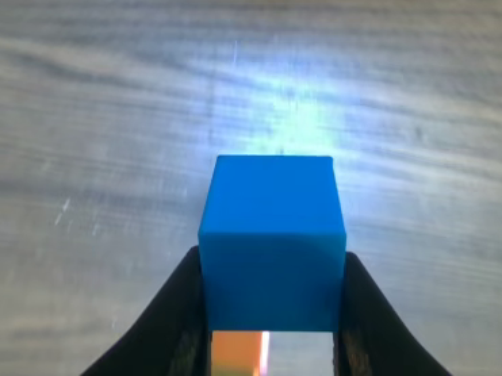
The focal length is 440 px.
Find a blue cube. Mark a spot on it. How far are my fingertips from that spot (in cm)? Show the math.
Where the fingertips would meet: pixel (272, 273), depth ≈ 9.9 cm
Blue cube: pixel (271, 233), depth ≈ 7.6 cm
Ahead = object depth - fingertip depth = 7.6 - 9.9 = -2.3 cm
Right of the fingertips ≈ 0.0 cm
Down from the fingertips ≈ -1.4 cm
Total distance = sqrt(ahead^2 + right^2 + down^2) = sqrt((-2.3)^2 + 0.0^2 + (-1.4)^2) = 2.7 cm
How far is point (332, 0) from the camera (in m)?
0.190
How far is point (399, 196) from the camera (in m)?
0.221
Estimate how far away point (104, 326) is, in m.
0.260
